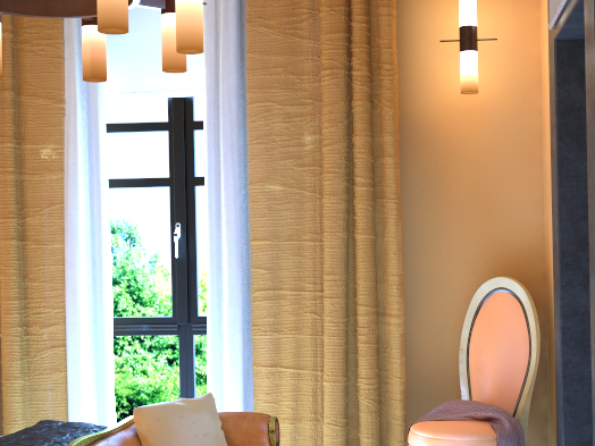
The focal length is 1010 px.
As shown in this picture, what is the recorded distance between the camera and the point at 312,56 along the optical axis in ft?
16.3

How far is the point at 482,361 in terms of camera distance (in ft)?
15.6

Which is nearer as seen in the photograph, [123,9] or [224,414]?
[123,9]

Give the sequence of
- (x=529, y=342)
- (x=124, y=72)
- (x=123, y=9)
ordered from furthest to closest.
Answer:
1. (x=124, y=72)
2. (x=529, y=342)
3. (x=123, y=9)

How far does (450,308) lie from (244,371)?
42.4 inches

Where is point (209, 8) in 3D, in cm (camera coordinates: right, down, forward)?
(-44, -107, 510)

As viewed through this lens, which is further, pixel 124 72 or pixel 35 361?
pixel 124 72

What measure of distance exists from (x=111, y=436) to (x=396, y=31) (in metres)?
2.45

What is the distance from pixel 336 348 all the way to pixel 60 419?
1.46 m

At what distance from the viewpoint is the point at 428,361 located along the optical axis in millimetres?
5014

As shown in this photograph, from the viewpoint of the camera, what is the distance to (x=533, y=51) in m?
4.97

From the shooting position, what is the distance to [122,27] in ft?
9.58

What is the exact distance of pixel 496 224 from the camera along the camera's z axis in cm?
498

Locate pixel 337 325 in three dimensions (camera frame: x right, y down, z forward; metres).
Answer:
(0.20, 0.49, 4.85)

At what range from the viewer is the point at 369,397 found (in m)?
4.83

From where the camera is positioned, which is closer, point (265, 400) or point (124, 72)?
point (265, 400)

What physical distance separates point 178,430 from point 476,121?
2134 millimetres

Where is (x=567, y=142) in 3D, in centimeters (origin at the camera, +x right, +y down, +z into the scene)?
(113, -34, 415)

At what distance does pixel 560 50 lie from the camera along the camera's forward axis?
416 centimetres

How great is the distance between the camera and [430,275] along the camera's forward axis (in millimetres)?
5023

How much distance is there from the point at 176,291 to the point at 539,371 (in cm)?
195

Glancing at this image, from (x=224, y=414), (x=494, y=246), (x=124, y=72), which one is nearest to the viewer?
(x=224, y=414)

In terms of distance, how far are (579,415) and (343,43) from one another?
2.07 meters
